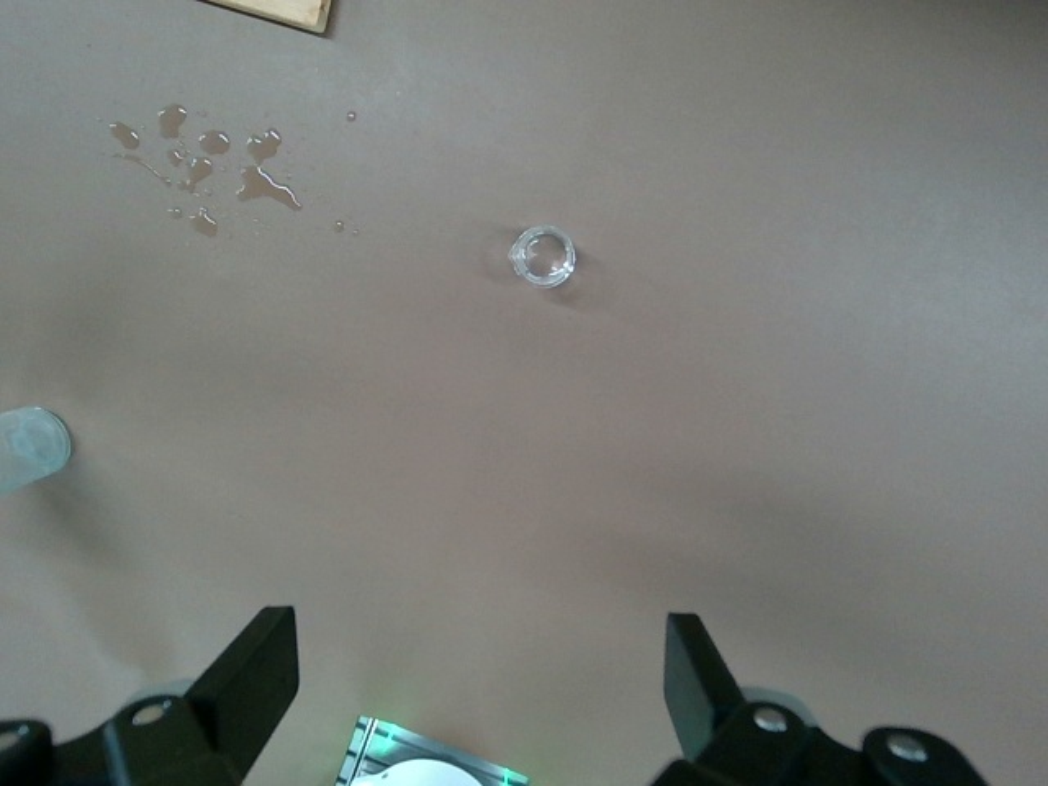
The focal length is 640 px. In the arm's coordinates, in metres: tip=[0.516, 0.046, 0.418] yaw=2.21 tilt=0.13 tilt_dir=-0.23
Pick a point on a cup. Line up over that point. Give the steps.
Cup: at (542, 257)
Spot straight below the gripper: (556, 369)
Gap right in the image ≈ -0.011 m
Gap up in the image ≈ 0.099 m
Image right, in the arm's axes = (cos(yaw), sin(yaw)) = (cos(2.21), sin(2.21)) = (-0.597, 0.803)
Image up, in the arm's axes = (-sin(yaw), cos(yaw)) = (-0.803, -0.597)
Move = gap right × image right + gap up × image up = -0.011 × (-0.597, 0.803) + 0.099 × (-0.803, -0.597) = (-0.073, -0.068) m
Target = tip + move = (0.516, 0.046) + (-0.073, -0.068) = (0.443, -0.022) m
Distance to move = √((-0.073)² + (-0.068)²) = 0.100 m
Already lined up (within 0.02 m)? 0.100 ≥ 0.02, so no
